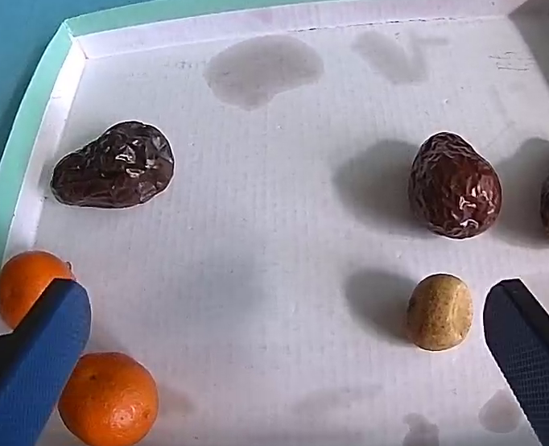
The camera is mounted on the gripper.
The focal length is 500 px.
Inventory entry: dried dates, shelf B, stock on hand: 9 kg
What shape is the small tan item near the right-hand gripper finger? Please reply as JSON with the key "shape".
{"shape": "round"}
Tell me: the mint-rimmed tray at (9, 188) or the small brown fruit at (439, 311), which is nearer the camera?
The small brown fruit.
Report the point-to-point distance between the spot at (43, 196) and the mint-rimmed tray at (9, 188). Roughly is fine. Spell it out.
Two centimetres.
What's the distance from my viewpoint to the spot at (167, 246)? Roughly is fine. Spell it out.
Twenty centimetres.
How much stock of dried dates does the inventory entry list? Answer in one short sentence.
The entry lists 9 kg of dried dates.
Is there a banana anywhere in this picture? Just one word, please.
No
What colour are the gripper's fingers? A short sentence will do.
The gripper's fingers are dark blue.
